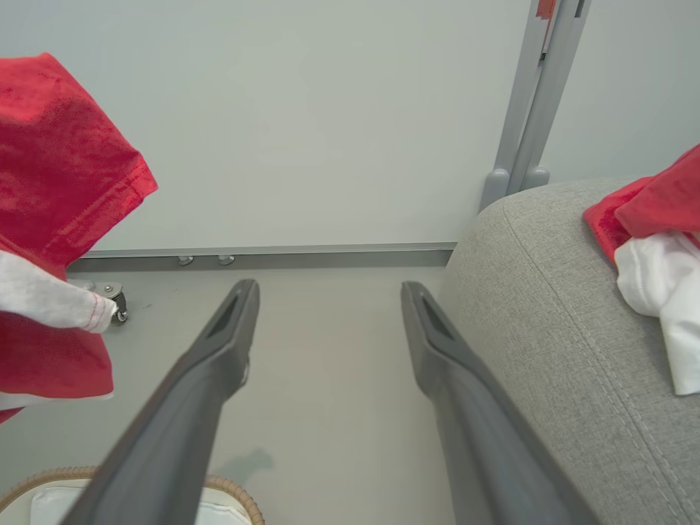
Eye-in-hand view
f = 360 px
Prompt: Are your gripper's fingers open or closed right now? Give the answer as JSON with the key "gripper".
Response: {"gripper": "open"}

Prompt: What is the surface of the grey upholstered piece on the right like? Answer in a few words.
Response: Woven fabric with a stitched seam

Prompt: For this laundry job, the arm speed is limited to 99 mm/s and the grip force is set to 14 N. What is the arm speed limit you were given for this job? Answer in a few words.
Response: 99 mm/s

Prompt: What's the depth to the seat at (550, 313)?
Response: Roughly 0.282 meters

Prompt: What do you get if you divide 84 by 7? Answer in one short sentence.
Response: 84 divided by 7 is 12.

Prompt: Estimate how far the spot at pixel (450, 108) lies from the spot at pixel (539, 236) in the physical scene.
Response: Roughly 0.338 meters

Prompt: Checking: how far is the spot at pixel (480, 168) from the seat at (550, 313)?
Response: Roughly 0.430 meters

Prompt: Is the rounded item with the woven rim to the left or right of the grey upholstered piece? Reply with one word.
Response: Left

